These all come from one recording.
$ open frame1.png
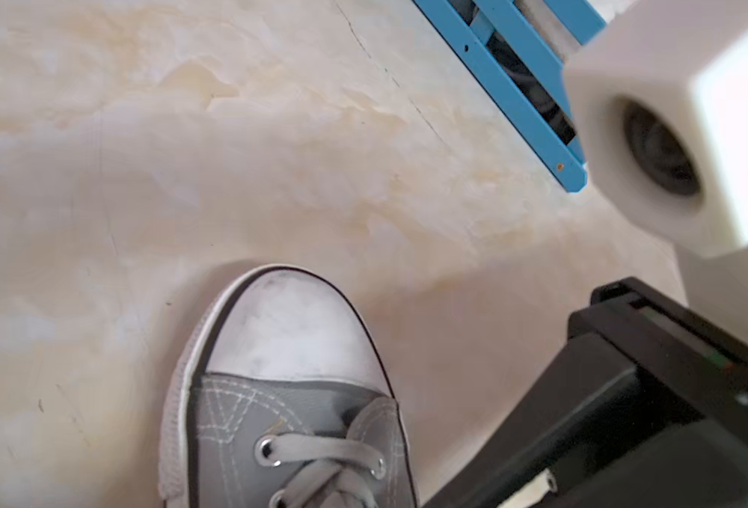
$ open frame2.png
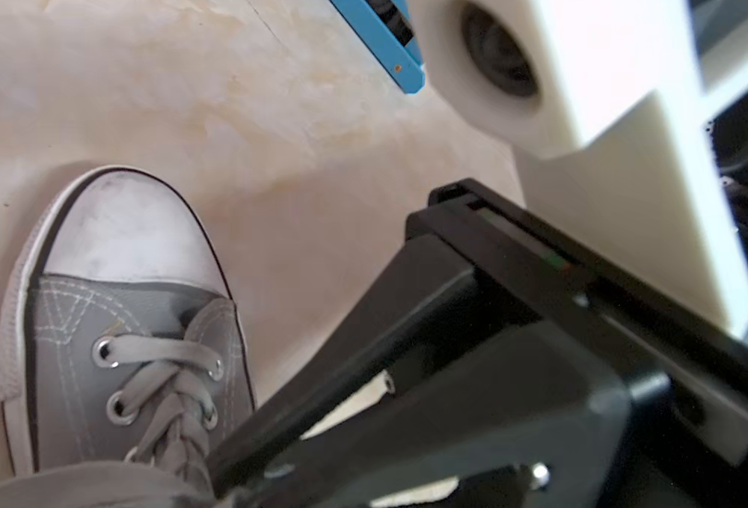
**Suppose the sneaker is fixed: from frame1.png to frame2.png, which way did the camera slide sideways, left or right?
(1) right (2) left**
(1)

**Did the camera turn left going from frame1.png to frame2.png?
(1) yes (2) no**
(2)

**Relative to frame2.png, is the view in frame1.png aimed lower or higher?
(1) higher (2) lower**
(1)

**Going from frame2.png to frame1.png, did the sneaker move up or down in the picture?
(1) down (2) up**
(1)

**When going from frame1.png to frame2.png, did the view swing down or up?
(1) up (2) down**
(2)

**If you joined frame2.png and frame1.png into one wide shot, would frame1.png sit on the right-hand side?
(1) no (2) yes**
(1)

